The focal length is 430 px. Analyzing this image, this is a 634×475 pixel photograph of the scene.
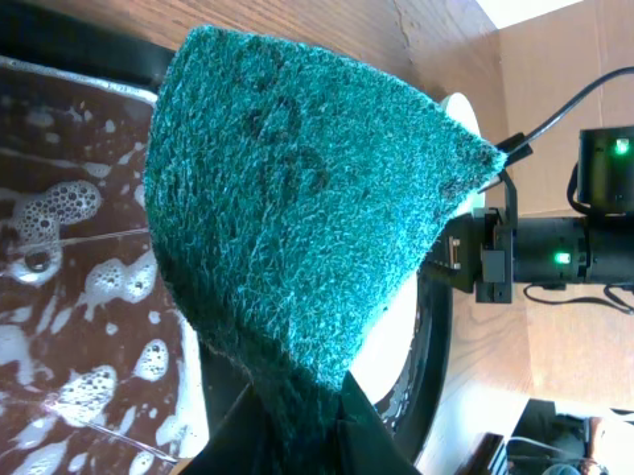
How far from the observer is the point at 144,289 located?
0.648 ft

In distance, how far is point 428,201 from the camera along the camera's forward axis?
0.081m

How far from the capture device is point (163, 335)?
0.668 ft

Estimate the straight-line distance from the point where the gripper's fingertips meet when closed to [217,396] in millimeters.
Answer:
142

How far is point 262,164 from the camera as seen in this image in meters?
0.078

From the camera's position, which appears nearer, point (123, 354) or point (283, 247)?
point (283, 247)

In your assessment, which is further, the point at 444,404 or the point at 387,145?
the point at 444,404

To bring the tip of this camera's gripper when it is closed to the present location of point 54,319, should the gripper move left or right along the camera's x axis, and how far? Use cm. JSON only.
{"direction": "left", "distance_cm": 9.9}

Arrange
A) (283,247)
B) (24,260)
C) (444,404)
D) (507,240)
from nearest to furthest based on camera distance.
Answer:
(283,247) < (24,260) < (507,240) < (444,404)

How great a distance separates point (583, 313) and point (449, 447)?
497 millimetres

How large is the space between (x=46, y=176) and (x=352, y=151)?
143 mm

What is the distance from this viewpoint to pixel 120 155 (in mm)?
191

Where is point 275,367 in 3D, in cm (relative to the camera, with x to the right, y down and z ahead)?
(-0.7, 2.3, 7.5)

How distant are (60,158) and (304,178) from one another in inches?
5.46

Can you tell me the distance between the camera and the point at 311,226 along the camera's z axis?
7.7 centimetres

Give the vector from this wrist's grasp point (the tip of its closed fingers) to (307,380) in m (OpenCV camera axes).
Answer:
(0.003, -0.009, -0.021)

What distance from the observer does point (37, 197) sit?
0.162 meters

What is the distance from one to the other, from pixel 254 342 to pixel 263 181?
2.9 centimetres

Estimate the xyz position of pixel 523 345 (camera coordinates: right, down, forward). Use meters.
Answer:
(0.417, 0.218, 0.877)

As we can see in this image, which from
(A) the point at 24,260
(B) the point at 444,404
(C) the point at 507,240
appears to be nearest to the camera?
(A) the point at 24,260

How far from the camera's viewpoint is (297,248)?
77 mm

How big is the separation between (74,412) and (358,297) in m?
0.150

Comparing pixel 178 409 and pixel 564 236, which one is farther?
pixel 564 236

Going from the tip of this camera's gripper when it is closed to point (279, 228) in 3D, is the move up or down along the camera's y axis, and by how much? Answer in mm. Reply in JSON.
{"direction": "up", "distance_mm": 35}

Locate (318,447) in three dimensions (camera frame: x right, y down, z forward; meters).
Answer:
(0.000, 0.036, 0.073)

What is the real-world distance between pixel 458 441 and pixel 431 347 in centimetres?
16.3

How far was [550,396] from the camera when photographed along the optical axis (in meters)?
0.887
